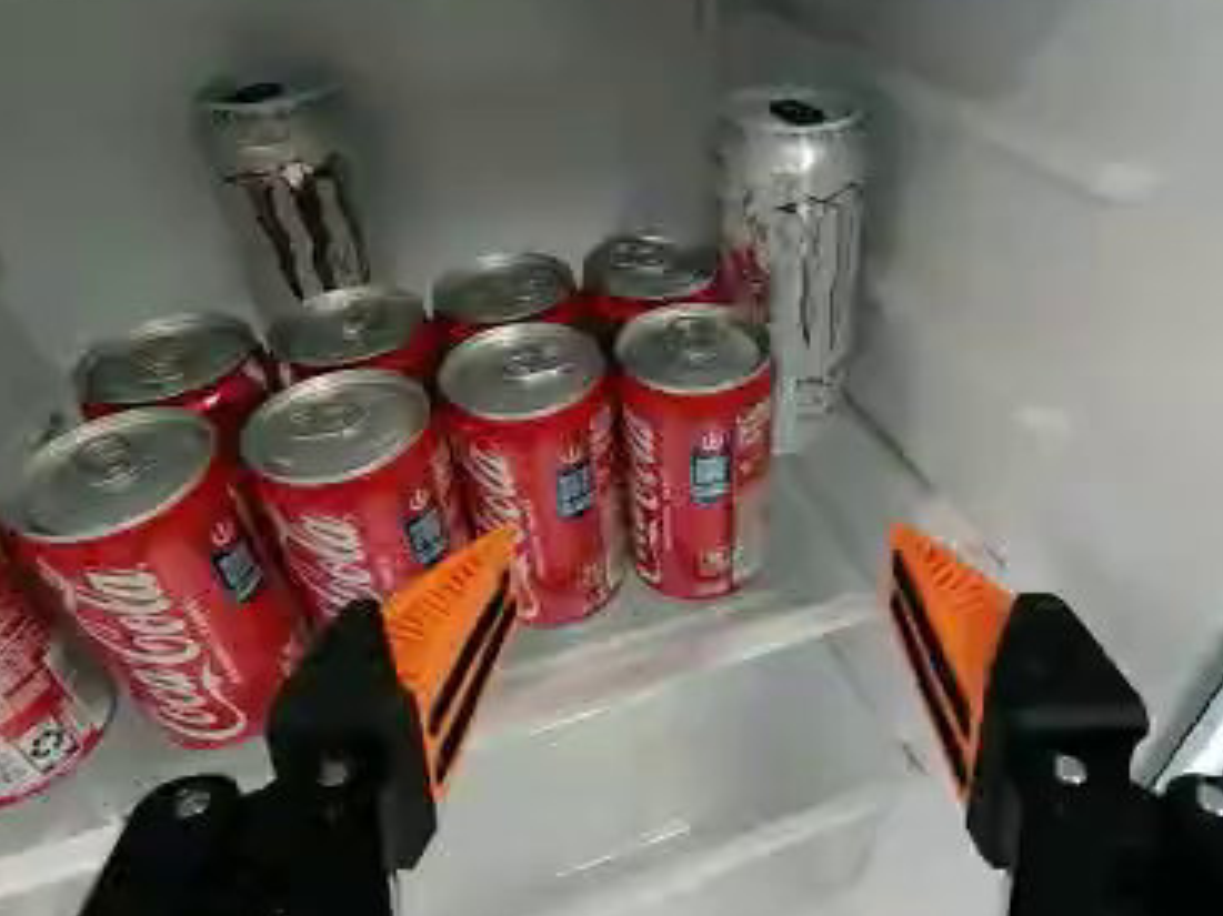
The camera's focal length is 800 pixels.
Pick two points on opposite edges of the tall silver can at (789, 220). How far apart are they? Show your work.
True span ≈ 15.7 cm
Edge pixels: (789, 88), (789, 451)
Apparent span = 451 - 88 = 363 px
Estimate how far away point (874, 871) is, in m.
0.519
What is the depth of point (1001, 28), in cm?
25.6
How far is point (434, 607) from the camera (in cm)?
15.5
